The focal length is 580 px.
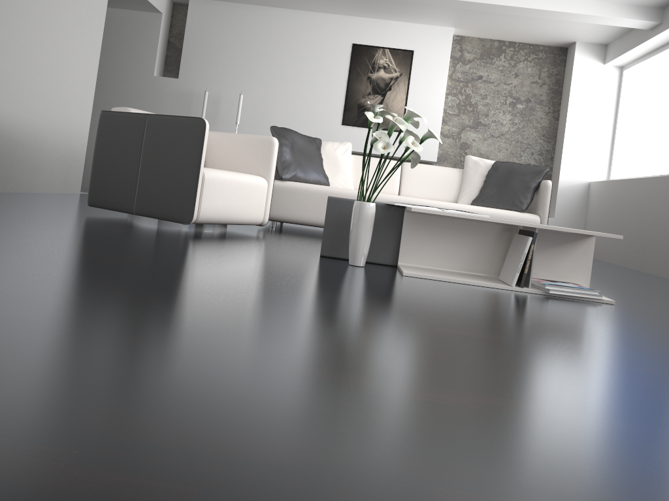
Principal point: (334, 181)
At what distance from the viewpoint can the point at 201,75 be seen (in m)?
7.07

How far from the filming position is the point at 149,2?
6.71 meters

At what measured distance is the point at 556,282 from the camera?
8.99 ft

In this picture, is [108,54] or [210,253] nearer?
[210,253]

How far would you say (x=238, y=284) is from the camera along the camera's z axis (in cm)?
184

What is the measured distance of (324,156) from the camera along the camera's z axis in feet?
16.5

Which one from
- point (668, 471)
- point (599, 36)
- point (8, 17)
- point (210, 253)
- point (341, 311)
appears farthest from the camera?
point (599, 36)

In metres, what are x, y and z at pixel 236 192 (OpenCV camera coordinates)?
(-0.60, 0.07, 3.53)

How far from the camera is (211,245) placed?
2808 mm

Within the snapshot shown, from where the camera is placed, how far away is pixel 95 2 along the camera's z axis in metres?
5.49

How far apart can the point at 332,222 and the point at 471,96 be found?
469 centimetres

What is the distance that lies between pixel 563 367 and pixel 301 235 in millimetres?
2959

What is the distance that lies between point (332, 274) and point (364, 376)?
4.23ft

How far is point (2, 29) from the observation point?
4220 millimetres

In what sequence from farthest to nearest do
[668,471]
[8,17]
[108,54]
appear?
[108,54], [8,17], [668,471]

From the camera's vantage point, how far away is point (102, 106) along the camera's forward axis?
23.4ft

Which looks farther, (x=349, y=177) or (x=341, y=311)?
(x=349, y=177)

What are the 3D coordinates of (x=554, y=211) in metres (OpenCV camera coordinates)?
(2.60, 0.36, 6.79)

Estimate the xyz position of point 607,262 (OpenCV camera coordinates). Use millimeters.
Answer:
(2824, 840, 5956)

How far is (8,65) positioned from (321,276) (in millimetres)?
3424

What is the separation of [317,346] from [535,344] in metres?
0.66

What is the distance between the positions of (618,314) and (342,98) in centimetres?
500
